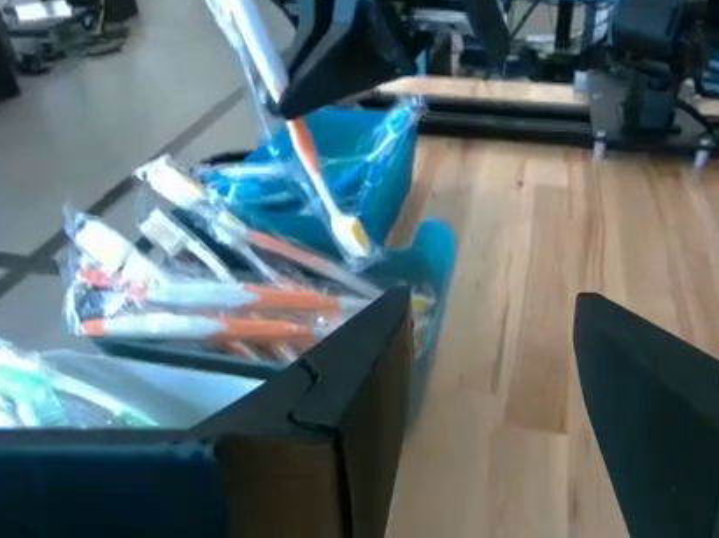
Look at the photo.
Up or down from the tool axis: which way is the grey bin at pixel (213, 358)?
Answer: down
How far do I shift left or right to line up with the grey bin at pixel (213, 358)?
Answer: left 12.4 cm
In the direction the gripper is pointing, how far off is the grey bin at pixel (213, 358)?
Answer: ~14.3 cm
